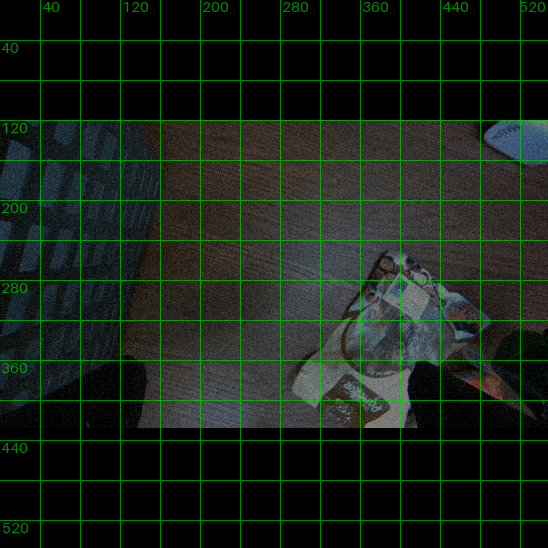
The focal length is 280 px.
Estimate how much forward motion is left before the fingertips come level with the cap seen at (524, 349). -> 163 millimeters more.
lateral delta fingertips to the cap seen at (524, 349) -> 271 millimeters to the right or so.
